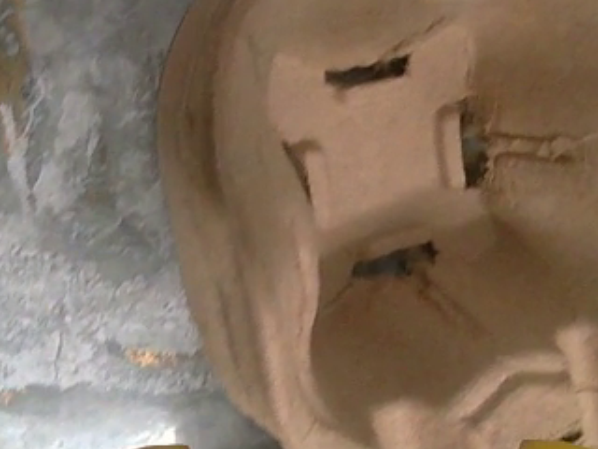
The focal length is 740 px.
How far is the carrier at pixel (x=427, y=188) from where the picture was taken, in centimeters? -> Relative to the camera, the carrier at pixel (x=427, y=188) sits at a depth of 17.8 centimeters.
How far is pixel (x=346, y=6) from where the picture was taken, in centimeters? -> Relative to the camera, pixel (x=346, y=6) sits at a depth of 12.9 centimeters.
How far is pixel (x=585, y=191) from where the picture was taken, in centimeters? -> Relative to the camera, pixel (x=585, y=191) sits at a depth of 15.4 centimeters.
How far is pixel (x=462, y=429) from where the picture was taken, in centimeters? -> Relative to the camera, pixel (x=462, y=429) sits at a depth of 14.4 centimeters.
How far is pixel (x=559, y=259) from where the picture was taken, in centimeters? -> Relative to the camera, pixel (x=559, y=259) sits at a depth of 16.2 centimeters.
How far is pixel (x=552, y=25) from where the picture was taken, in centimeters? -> Relative to the camera, pixel (x=552, y=25) sits at a depth of 15.1 centimeters.
